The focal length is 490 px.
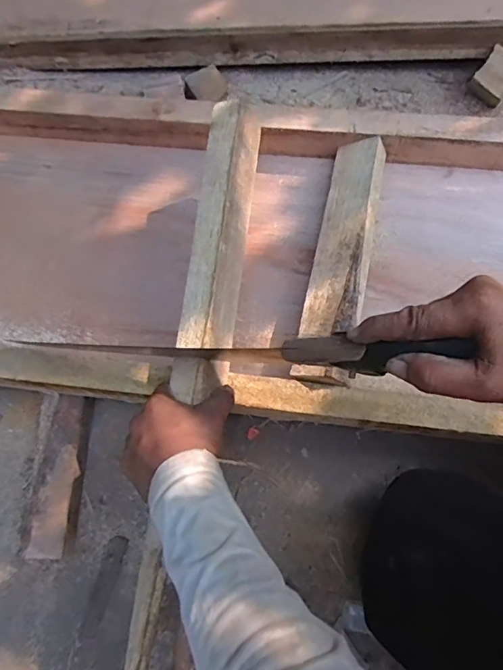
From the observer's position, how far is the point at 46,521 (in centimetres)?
57.7

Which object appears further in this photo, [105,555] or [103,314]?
[103,314]

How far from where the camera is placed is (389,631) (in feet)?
1.632

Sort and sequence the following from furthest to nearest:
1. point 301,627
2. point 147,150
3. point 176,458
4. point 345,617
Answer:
1. point 147,150
2. point 345,617
3. point 176,458
4. point 301,627

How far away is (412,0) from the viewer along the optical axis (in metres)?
0.693

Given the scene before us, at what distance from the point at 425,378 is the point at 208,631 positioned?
0.698ft

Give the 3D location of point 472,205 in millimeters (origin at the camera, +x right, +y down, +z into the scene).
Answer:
(298, -174, 665)

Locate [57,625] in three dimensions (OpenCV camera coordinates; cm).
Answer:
(-22.4, 33.6, 57.1)

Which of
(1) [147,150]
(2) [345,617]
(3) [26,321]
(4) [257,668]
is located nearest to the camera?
(4) [257,668]

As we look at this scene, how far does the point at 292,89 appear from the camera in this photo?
0.794 m

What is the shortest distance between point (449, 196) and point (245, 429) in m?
0.415

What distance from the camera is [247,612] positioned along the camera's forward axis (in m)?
0.308

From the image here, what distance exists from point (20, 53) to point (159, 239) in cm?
42.9

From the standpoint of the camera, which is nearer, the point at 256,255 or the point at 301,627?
the point at 301,627

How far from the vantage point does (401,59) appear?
0.771 metres

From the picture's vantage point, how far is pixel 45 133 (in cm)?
71.4

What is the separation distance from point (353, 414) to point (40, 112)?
1.890ft

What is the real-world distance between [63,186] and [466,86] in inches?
24.35

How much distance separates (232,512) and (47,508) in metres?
0.294

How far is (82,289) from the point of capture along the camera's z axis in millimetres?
662

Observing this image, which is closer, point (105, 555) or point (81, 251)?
point (105, 555)

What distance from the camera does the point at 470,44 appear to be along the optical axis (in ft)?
2.418

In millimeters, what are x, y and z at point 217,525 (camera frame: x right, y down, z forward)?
(-26, 143, 373)
